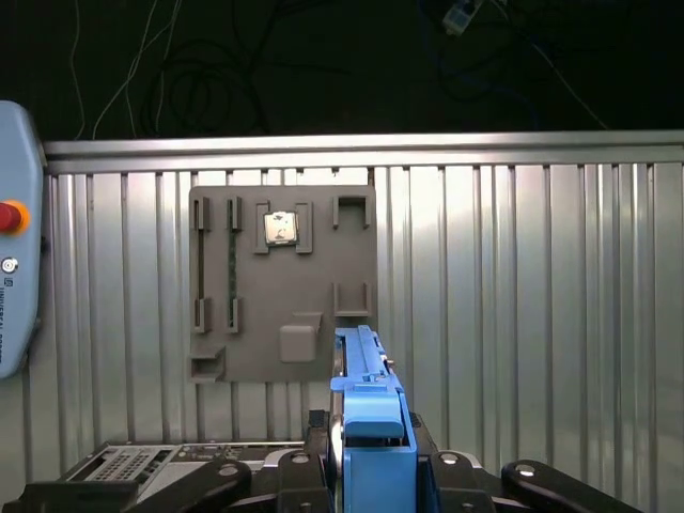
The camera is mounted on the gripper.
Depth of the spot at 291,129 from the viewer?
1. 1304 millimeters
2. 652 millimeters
1
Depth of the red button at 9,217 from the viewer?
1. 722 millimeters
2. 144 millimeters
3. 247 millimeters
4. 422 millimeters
4
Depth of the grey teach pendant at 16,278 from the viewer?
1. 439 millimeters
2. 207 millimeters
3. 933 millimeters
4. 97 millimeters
1
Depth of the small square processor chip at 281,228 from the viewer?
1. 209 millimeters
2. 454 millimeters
2
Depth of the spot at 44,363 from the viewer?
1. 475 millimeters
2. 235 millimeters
1
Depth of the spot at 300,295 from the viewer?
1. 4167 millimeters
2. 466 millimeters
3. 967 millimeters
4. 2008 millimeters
2
